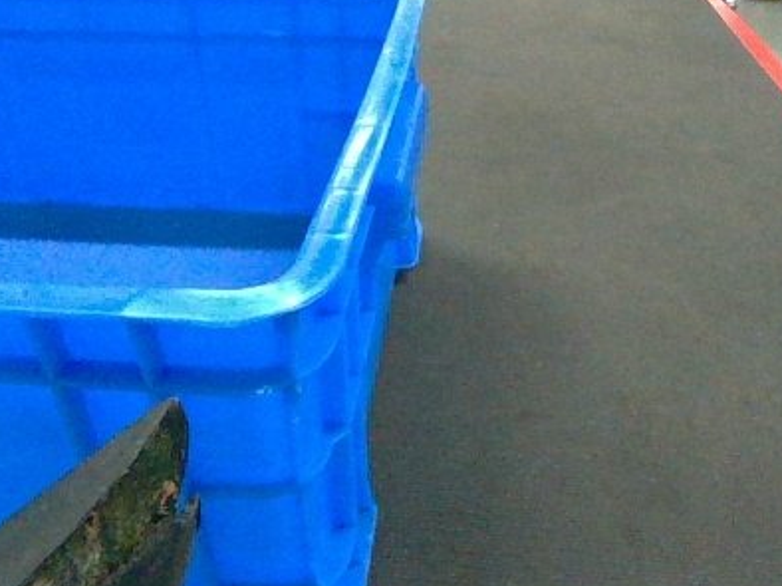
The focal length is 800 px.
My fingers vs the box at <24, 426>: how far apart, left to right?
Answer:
Left 13.2 cm
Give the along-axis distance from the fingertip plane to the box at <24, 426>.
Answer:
Approximately 9.6 cm
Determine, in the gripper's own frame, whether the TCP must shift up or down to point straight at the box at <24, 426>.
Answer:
Down
